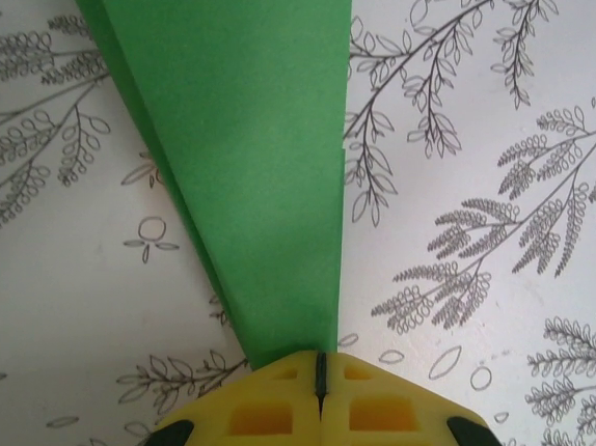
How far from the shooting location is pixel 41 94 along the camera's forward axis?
9.0 cm

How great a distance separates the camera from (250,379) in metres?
0.08

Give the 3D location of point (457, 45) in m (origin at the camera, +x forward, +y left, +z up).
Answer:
(0.110, -0.044, 0.049)

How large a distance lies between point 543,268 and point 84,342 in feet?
0.38

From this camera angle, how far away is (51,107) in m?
0.09

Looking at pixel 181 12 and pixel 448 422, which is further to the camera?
pixel 181 12

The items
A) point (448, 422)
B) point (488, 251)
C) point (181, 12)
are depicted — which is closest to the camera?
point (448, 422)

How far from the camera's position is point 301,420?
63 mm

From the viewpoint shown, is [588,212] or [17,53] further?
[588,212]

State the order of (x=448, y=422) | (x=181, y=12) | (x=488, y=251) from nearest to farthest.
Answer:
1. (x=448, y=422)
2. (x=181, y=12)
3. (x=488, y=251)

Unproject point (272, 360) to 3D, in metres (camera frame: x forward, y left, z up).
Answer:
(0.093, 0.006, -0.032)

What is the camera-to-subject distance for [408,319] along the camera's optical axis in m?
0.10

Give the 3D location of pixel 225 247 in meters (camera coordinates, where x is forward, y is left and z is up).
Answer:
(0.089, 0.016, -0.005)

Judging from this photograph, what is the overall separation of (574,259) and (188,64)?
0.11 metres

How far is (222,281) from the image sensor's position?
0.09m

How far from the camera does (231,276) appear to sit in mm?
90

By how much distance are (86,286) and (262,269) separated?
38 millimetres

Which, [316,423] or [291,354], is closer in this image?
[316,423]

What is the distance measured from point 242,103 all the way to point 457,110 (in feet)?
0.19

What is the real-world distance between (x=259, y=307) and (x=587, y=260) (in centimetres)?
9.5

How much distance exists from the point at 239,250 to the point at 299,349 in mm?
27

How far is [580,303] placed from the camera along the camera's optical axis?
0.11 metres

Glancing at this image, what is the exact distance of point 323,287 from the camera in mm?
94
